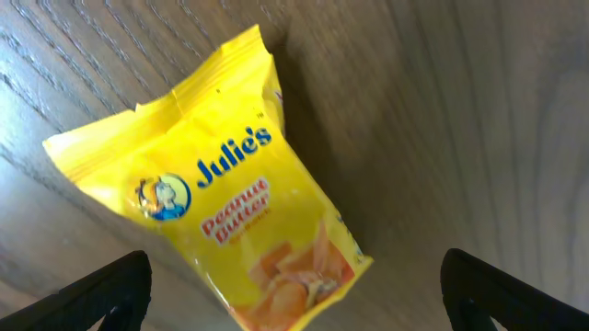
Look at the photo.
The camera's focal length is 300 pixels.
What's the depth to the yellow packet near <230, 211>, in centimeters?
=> 8.8 centimeters
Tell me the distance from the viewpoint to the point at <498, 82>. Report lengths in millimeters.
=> 145 millimeters
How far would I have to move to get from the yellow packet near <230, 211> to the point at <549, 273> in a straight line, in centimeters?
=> 24.5 centimeters
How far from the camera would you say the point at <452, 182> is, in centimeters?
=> 15.7 centimeters
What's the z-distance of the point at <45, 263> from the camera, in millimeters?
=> 112 millimeters
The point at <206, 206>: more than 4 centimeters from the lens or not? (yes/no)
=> Yes
